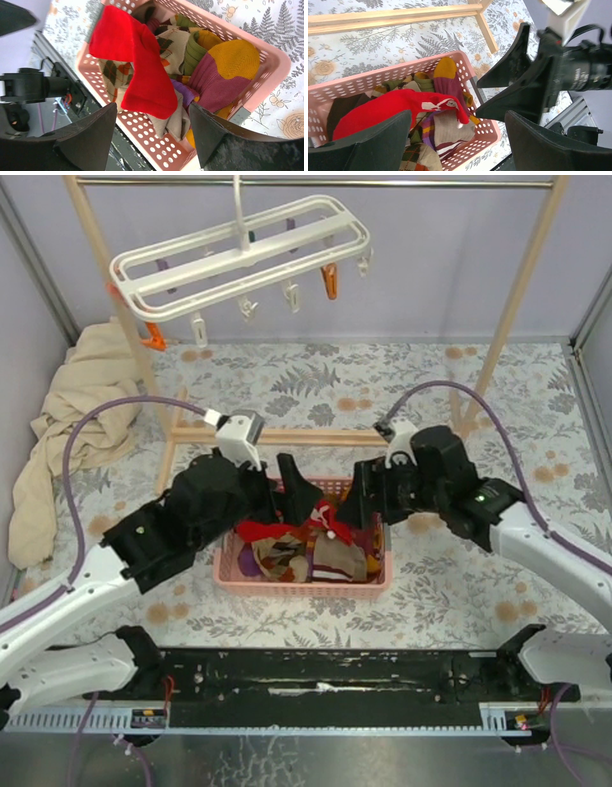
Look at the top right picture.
To line up with the argyle sock at <416, 164>, the gripper must shift left.
The fingertips would draw level with the red sock at <385, 110> after a forward move of 4.1 cm.
To center on the red sock at <385, 110>, the arm must translate left.
